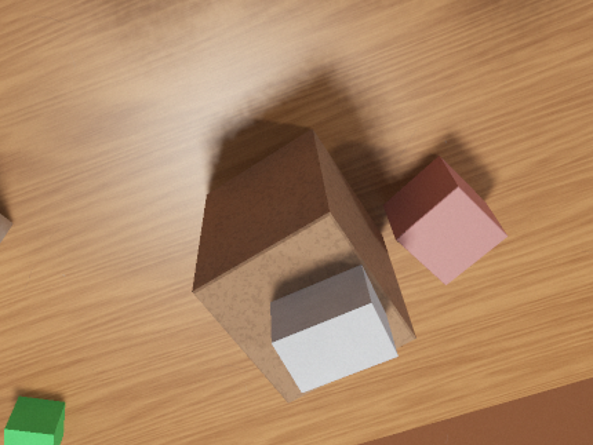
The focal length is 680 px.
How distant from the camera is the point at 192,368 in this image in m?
0.34

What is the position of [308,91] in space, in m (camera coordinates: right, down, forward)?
(0.005, -0.053, 0.280)

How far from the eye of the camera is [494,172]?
0.988ft

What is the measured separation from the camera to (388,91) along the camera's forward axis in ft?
0.93

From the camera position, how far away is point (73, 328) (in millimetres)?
328

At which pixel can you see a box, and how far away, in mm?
[287,248], 222 mm

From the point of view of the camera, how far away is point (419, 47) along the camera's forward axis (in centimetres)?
27.5

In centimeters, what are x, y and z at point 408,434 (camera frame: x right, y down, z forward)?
(6.2, 11.7, 37.3)

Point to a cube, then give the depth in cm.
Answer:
[443,221], 27.4 cm

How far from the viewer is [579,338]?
34.6cm

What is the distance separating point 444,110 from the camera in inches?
11.30

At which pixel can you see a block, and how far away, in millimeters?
(331, 329), 210 millimeters

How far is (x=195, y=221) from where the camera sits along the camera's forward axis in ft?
1.00
